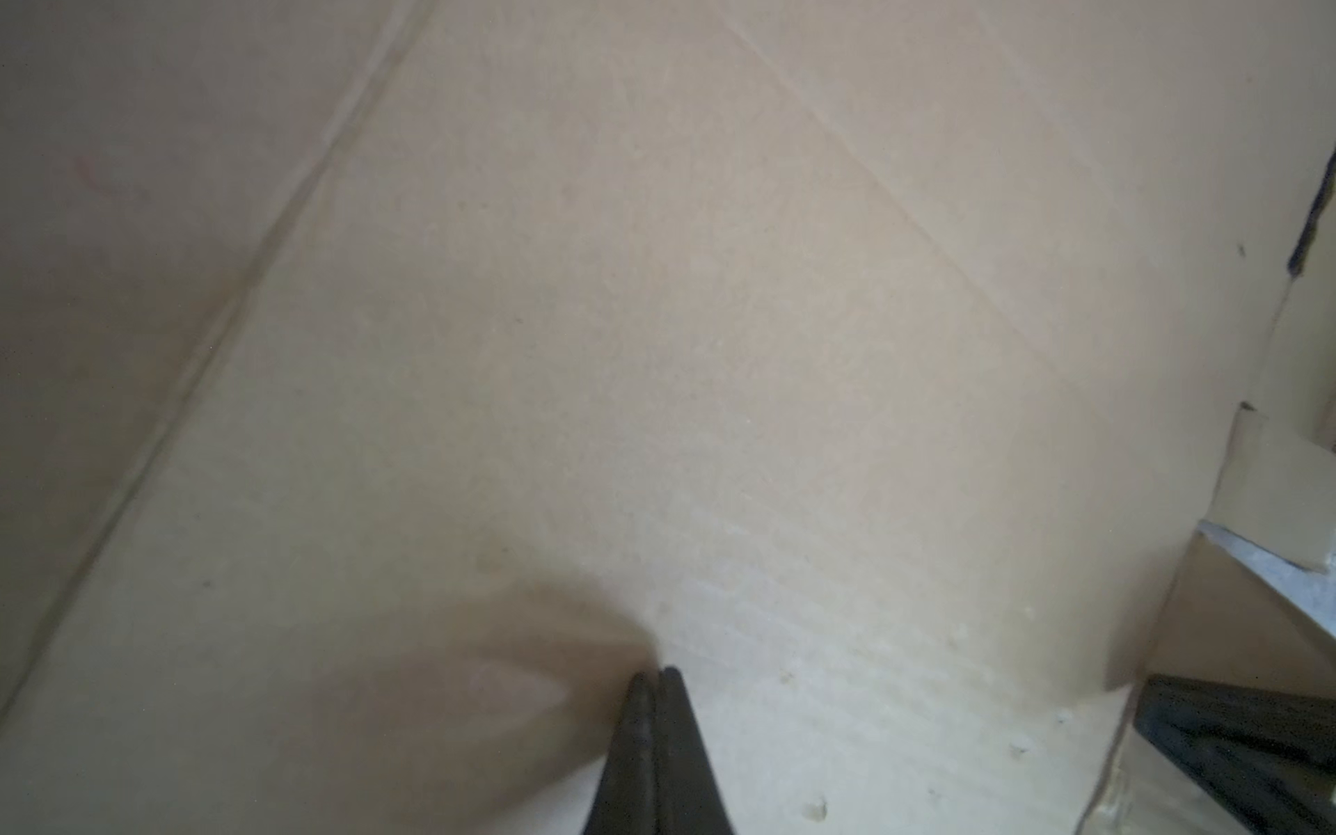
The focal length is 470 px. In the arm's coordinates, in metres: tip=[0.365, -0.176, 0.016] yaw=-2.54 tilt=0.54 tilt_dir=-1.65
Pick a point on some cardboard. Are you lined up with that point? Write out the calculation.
Cardboard: at (721, 360)
Going straight down, the gripper lands at: (640, 686)
Error right in the image ≈ 0.018 m
Error up in the image ≈ 0.064 m
Image right, in the arm's axes = (cos(yaw), sin(yaw)) = (cos(-2.54), sin(-2.54)) = (-0.824, -0.566)
Image up, in the arm's axes = (-sin(yaw), cos(yaw)) = (0.566, -0.824)
Move = error right × image right + error up × image up = 0.018 × (-0.824, -0.566) + 0.064 × (0.566, -0.824) = (0.021, -0.063) m
Goal = tip + move = (0.365, -0.176) + (0.021, -0.063) = (0.386, -0.239) m
Distance to move = √(0.021² + (-0.063)²) = 0.066 m
Lined up (within 0.02 m)? 0.066 ≥ 0.02, so no
